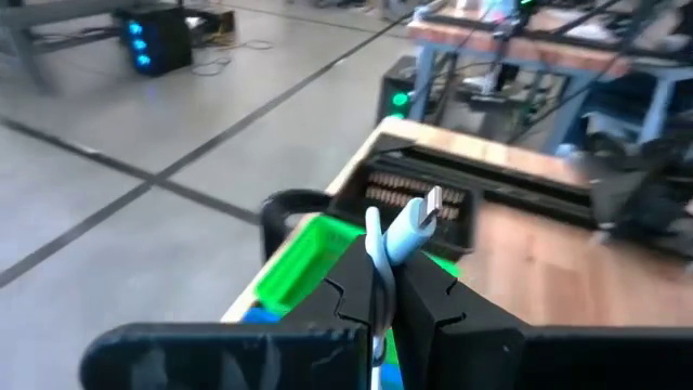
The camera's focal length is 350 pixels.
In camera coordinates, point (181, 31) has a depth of 304 cm.
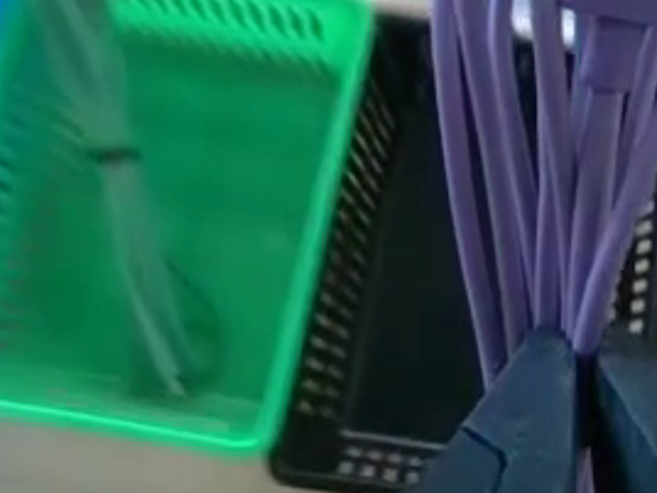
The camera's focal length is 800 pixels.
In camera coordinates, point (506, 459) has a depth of 7 cm.
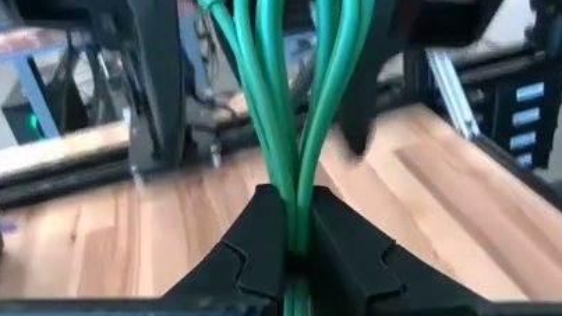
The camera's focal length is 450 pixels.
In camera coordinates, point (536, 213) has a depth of 47 cm.
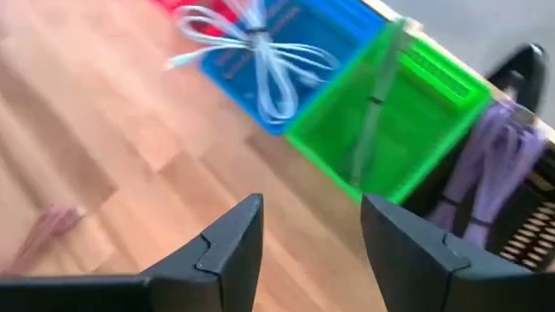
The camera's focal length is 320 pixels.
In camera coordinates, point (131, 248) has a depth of 34 cm.
